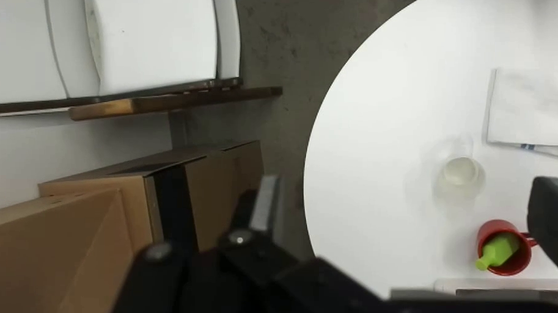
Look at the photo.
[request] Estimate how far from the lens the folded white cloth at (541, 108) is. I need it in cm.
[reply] ~76.4cm
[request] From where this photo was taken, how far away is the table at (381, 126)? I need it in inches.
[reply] ~34.4in
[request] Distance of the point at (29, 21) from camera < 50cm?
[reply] no
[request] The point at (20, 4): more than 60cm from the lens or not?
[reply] yes
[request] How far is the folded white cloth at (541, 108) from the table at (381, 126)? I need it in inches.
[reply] ~11.4in
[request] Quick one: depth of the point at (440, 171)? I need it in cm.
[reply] ~85.6cm
